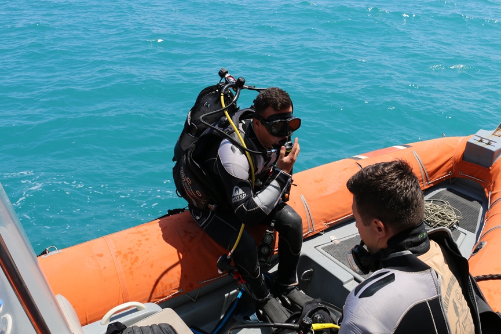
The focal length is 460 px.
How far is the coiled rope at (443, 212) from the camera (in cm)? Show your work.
Edge pixels: (424, 217), (462, 217)
Physical size ≈ 32.2 cm
Apparent size = 462 − 424 = 38 px
Distance from the camera = focal length × physical size ÷ apparent size = 460 × 32.2 ÷ 38 = 389.8 cm
